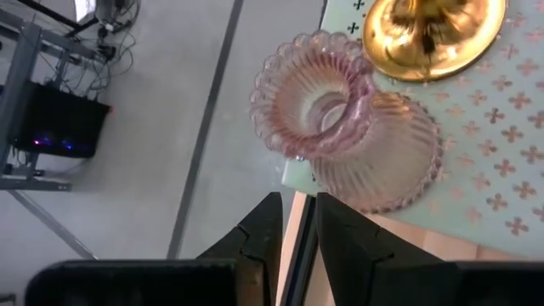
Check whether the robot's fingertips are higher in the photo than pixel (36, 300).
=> Yes.
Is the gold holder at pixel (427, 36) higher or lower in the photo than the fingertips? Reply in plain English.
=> The gold holder at pixel (427, 36) is higher in the photo.
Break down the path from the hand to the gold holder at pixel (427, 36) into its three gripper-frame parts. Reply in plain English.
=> I'd say 67 mm right, 65 mm up and 53 mm forward.
